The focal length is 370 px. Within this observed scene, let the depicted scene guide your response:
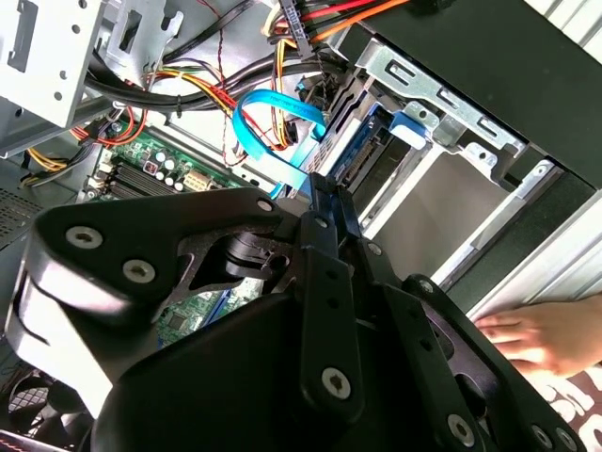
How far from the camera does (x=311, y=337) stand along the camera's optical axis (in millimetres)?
72

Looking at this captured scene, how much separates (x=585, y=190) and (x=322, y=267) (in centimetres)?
14.1

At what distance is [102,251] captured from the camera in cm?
7.0

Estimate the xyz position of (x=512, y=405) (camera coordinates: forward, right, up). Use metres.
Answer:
(0.085, 0.049, -0.042)

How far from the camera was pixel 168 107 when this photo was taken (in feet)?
0.85

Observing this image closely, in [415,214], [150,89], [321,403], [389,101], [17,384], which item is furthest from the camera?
[17,384]

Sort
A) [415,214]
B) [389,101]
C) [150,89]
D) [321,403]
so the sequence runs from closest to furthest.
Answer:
1. [321,403]
2. [389,101]
3. [150,89]
4. [415,214]

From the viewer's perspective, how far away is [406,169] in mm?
185

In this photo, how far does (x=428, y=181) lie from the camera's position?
0.30 metres

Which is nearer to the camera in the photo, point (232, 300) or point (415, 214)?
point (415, 214)

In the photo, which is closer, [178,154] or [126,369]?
[126,369]

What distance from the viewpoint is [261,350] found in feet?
0.25

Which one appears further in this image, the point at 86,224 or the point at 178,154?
the point at 178,154

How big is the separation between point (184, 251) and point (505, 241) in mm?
154

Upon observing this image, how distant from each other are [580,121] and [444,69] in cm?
6.2

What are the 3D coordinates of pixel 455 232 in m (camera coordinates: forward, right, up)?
(0.209, 0.088, -0.005)

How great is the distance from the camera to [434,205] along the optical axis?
0.27 metres

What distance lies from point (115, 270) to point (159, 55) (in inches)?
8.77

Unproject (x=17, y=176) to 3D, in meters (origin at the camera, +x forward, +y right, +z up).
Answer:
(0.329, -0.253, 0.043)

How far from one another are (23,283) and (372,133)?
0.482 ft

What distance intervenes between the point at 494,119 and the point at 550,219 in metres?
0.06

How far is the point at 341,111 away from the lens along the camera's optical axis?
22.9 centimetres

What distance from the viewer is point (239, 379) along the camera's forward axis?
0.223ft
